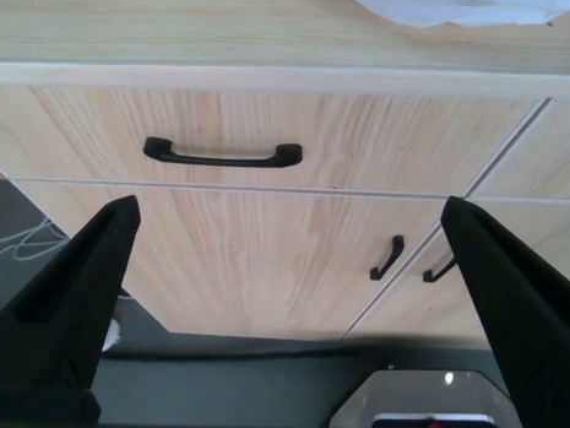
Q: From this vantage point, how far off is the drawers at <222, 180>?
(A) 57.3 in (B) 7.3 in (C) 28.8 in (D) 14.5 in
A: D
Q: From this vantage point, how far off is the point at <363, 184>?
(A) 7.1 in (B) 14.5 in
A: B
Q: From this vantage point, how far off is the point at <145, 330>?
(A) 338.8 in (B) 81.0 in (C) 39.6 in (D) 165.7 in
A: C
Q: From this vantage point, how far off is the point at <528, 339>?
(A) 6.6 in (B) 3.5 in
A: B
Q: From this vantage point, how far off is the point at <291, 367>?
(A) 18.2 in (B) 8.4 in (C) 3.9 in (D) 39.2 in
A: D
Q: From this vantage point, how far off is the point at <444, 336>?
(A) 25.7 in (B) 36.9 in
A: B
